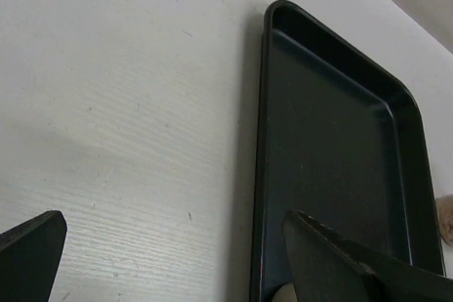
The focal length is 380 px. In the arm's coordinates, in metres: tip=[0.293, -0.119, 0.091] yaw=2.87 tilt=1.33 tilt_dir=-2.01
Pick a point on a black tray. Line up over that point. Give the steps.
Black tray: at (342, 154)
Spot straight below the gripper: (95, 254)
Gap right in the picture ≈ 0.235 m
Gap up in the picture ≈ 0.122 m
Picture right, in the arm's axes = (cos(yaw), sin(yaw)) = (cos(2.87), sin(2.87)) = (-0.963, 0.268)
Picture up, in the arm's axes = (-sin(yaw), cos(yaw)) = (-0.268, -0.963)
Move = gap right · picture right + gap up · picture up = 0.235 · (-0.963, 0.268) + 0.122 · (-0.268, -0.963) = (-0.259, -0.055) m
Target = tip + move = (0.293, -0.119) + (-0.259, -0.055) = (0.034, -0.174) m
Length of the move = √((-0.259)² + (-0.055)²) = 0.265 m
Lined up before moving (within 0.02 m)? 0.265 ≥ 0.02, so no
